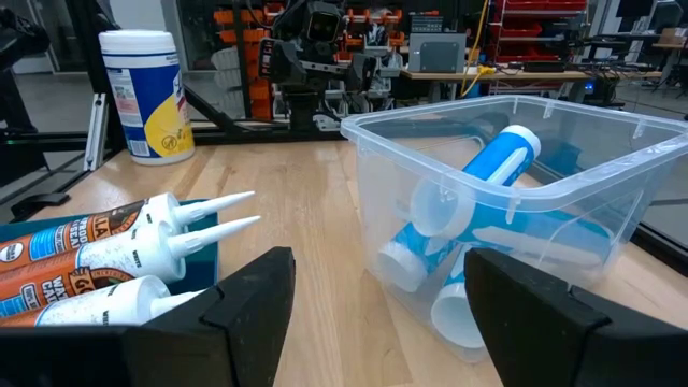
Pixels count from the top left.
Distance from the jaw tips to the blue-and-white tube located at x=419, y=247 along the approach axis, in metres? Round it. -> 0.14 m
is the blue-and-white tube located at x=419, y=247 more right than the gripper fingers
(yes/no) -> yes
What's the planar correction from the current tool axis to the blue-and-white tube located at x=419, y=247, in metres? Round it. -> right: 0.04 m and down: 0.07 m
